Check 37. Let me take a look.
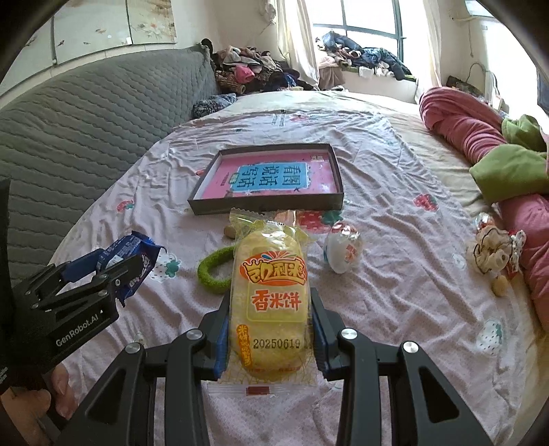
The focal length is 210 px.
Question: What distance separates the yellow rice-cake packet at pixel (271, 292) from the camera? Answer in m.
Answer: The picture puts the yellow rice-cake packet at pixel (271, 292) at a depth of 0.096 m.

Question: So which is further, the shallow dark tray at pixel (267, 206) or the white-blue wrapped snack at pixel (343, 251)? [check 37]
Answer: Between the shallow dark tray at pixel (267, 206) and the white-blue wrapped snack at pixel (343, 251), the one lying at greater depth is the shallow dark tray.

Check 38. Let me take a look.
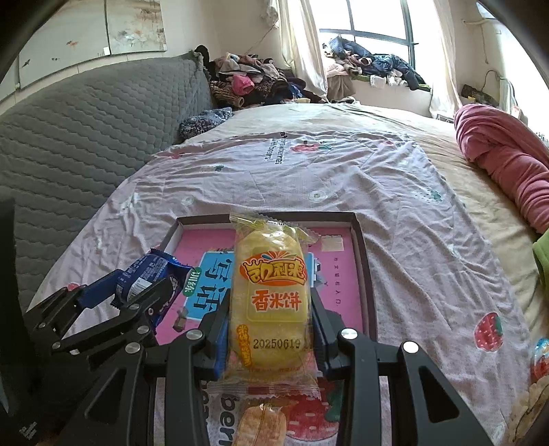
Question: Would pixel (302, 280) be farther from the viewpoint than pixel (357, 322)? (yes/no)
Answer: No.

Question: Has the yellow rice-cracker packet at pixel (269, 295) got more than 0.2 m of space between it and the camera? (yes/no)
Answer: No.

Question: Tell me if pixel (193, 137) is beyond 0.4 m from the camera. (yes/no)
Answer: Yes.

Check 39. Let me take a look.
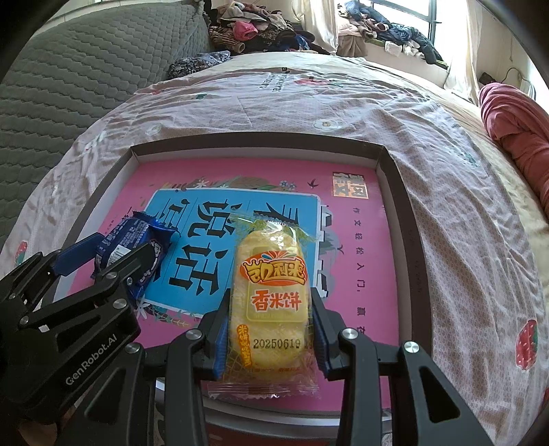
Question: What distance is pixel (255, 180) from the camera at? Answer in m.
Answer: Pixel (255, 180) appears at a camera distance of 0.189 m.

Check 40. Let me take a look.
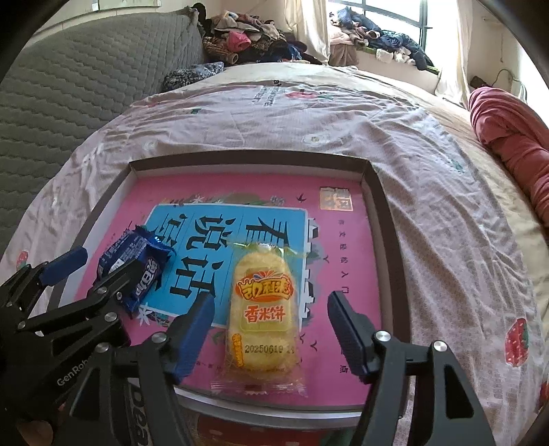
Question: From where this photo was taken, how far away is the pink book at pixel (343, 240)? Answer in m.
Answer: From the viewpoint of this photo, the pink book at pixel (343, 240) is 0.170 m away.

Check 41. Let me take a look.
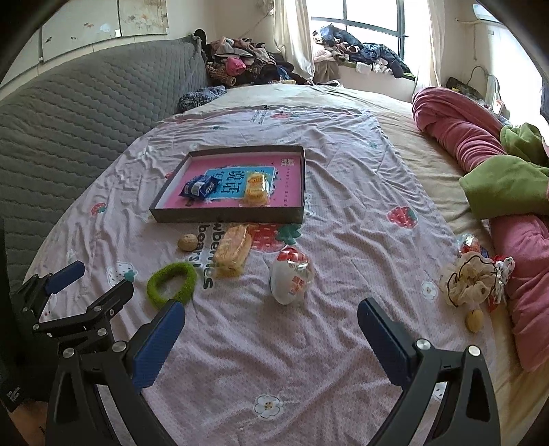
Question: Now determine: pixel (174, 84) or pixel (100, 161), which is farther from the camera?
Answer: Between pixel (100, 161) and pixel (174, 84), the one that lies farther from the camera is pixel (174, 84).

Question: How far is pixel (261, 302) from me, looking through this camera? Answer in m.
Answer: Relative to the camera, pixel (261, 302) sits at a depth of 0.254 m.

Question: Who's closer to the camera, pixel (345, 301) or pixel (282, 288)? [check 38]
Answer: Out of pixel (345, 301) and pixel (282, 288), closest to the camera is pixel (282, 288).

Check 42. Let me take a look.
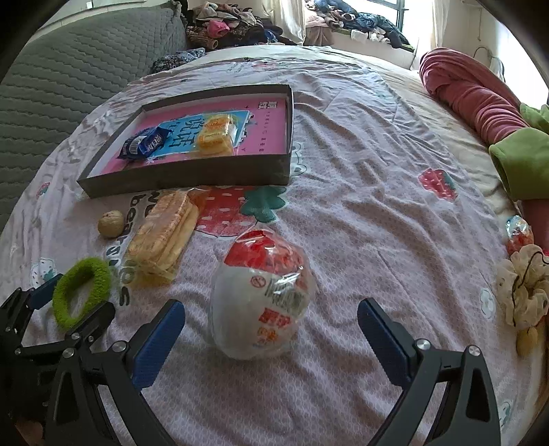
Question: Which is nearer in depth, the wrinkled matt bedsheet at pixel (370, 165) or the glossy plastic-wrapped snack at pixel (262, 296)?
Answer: Between the wrinkled matt bedsheet at pixel (370, 165) and the glossy plastic-wrapped snack at pixel (262, 296), the one more in the foreground is the glossy plastic-wrapped snack.

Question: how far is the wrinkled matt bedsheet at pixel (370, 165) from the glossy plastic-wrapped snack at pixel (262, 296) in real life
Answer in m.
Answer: Measured point to point, the glossy plastic-wrapped snack at pixel (262, 296) and the wrinkled matt bedsheet at pixel (370, 165) are 0.200 m apart.

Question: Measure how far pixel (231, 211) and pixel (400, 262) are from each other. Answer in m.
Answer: The Euclidean distance from pixel (231, 211) to pixel (400, 262) measures 0.148 m.

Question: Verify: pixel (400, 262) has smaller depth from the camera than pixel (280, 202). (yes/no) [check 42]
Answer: Yes.

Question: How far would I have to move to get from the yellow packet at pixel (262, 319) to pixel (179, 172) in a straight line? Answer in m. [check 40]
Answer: Going straight from the yellow packet at pixel (262, 319) to pixel (179, 172) covers 0.208 m.

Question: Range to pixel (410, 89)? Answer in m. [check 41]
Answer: Pixel (410, 89) lies at roughly 1.774 m from the camera.

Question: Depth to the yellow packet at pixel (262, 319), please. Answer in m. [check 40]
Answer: The range from the camera to the yellow packet at pixel (262, 319) is 0.111 m.

